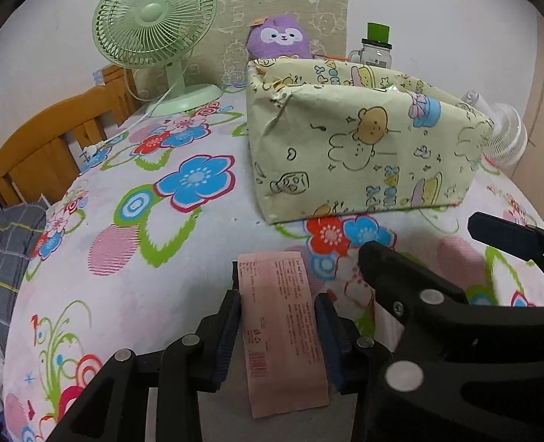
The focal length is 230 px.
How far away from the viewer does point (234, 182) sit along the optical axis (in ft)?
0.689

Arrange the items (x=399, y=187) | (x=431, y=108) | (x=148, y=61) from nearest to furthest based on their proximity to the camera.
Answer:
(x=431, y=108) → (x=399, y=187) → (x=148, y=61)

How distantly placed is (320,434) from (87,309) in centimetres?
17.3

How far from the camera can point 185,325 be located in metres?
0.120

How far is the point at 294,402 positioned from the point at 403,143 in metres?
0.158

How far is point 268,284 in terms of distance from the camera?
126 mm

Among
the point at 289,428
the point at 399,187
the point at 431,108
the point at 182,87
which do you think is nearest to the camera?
the point at 289,428

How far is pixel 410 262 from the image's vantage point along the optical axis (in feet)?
0.230

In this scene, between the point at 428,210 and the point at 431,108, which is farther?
the point at 428,210

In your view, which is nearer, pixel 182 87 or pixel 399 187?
pixel 399 187

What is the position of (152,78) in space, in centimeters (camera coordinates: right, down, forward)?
(-31.3, -38.1, 46.5)

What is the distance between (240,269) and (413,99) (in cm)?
14.4

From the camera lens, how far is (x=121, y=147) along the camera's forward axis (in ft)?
1.006

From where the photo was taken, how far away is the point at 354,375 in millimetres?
59

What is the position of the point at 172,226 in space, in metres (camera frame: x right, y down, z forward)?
(-0.081, 0.004, 0.175)

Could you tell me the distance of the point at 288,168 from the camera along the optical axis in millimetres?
131

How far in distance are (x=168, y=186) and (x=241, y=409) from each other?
0.201 m

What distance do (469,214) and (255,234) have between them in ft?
0.713

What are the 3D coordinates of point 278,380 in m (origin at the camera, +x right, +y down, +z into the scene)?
(0.003, 0.075, 0.091)

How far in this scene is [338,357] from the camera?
6.8 cm

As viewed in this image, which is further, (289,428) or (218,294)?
(218,294)

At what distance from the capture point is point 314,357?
0.322 feet

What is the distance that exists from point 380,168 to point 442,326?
0.384 ft
